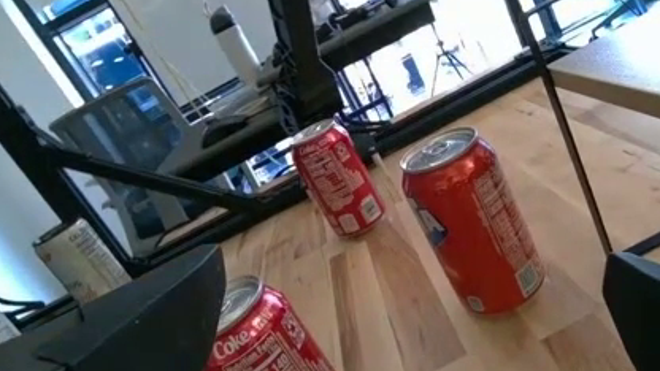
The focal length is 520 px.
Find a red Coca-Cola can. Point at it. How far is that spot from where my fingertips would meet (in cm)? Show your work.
Where the fingertips would meet: pixel (429, 272), depth ≈ 10.9 cm
Red Coca-Cola can: pixel (330, 167), depth ≈ 53.9 cm
Forward = object depth − fingertip depth = 53.9 − 10.9 = 43.0 cm
Right of the fingertips ≈ -6.0 cm
Down from the fingertips ≈ -3.6 cm
Total distance = √(forward² + right² + down²) = √(43.0² + (-6.0)² + (-3.6)²) = 43.6 cm
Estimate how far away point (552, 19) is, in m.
3.561
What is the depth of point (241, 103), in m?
1.397
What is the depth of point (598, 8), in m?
3.505
